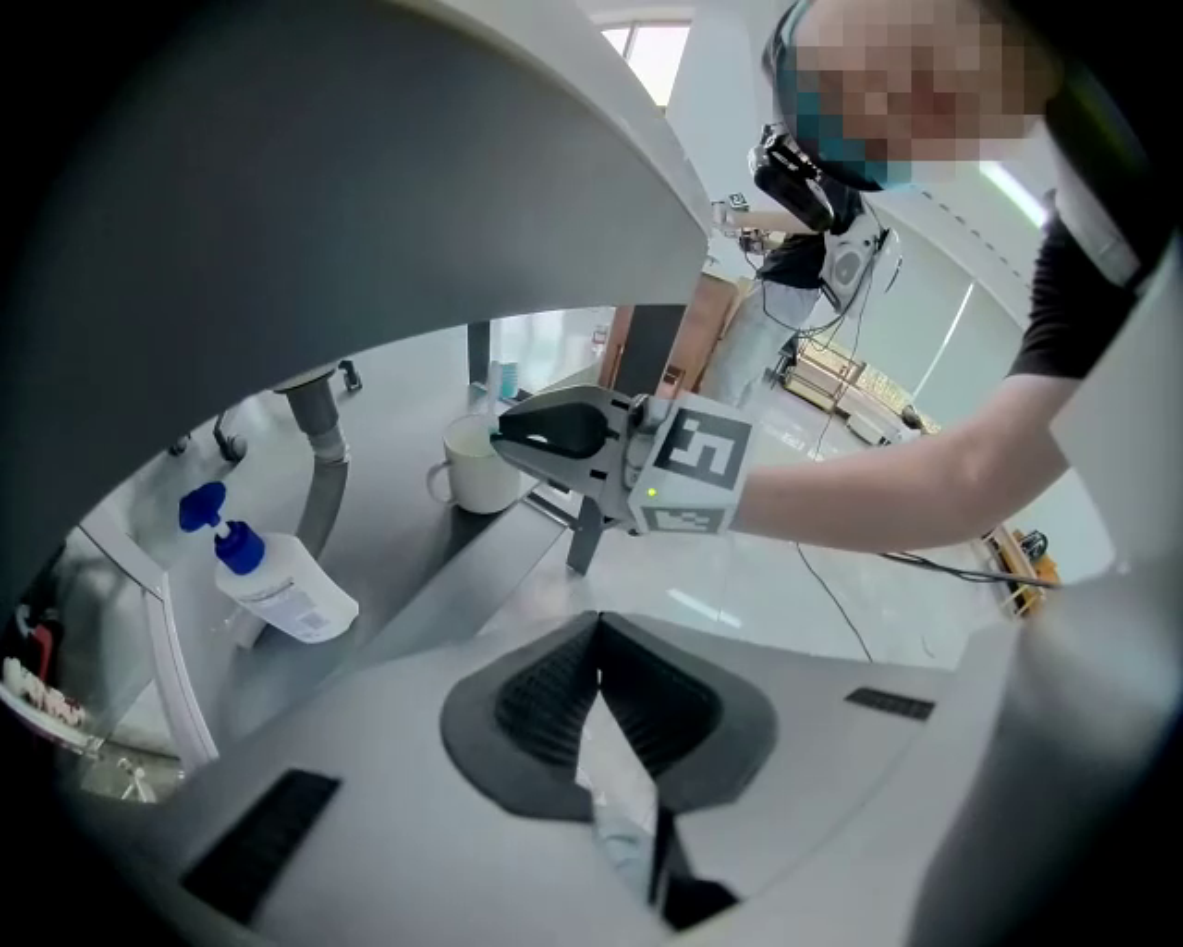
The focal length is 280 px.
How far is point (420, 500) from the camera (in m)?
0.320
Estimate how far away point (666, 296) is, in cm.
23.6
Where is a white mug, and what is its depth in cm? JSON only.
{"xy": [483, 481], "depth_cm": 28.7}
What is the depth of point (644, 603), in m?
0.753
